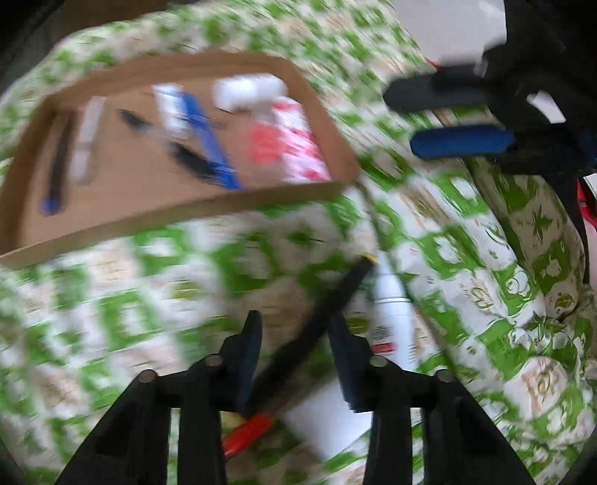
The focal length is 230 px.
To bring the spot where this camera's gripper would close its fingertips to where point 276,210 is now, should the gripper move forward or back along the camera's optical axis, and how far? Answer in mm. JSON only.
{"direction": "forward", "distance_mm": 30}

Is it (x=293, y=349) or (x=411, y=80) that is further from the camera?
(x=293, y=349)

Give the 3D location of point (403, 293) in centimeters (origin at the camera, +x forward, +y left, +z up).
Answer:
(14.7, -7.7, -2.7)

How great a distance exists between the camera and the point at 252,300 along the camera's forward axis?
13.8 cm

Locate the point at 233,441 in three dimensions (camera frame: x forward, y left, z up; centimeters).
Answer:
(9.3, 3.4, -10.4)

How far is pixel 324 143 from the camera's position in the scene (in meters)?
0.182

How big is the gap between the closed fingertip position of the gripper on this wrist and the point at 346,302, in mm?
39

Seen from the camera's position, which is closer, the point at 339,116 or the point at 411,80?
the point at 411,80

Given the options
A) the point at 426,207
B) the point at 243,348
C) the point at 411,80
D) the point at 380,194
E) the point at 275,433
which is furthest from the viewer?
the point at 380,194

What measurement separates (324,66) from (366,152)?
0.157 m

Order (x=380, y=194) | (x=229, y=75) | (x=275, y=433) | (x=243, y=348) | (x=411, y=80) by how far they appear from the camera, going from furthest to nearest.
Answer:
1. (x=229, y=75)
2. (x=380, y=194)
3. (x=275, y=433)
4. (x=243, y=348)
5. (x=411, y=80)

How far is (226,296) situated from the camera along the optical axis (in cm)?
13.5

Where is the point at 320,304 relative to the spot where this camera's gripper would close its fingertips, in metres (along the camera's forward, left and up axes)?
(0.017, -0.018, 0.002)

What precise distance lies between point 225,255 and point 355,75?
0.747 feet

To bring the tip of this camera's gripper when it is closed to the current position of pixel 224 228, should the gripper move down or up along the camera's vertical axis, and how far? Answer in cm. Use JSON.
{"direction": "up", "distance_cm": 5.2}

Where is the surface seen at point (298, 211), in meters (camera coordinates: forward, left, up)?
(0.166, -0.003, 0.032)

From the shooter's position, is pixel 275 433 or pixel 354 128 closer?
pixel 275 433

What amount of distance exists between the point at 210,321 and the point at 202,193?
86 mm

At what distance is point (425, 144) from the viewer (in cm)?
9.3

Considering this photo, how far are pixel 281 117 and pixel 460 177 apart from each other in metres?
0.156

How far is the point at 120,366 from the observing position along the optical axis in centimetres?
9.7

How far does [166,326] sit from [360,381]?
0.112 m

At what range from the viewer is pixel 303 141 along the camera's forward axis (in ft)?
0.587

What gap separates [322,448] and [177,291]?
140mm

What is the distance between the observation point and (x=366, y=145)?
154 mm

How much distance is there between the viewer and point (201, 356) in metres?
0.118

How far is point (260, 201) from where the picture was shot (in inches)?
5.73
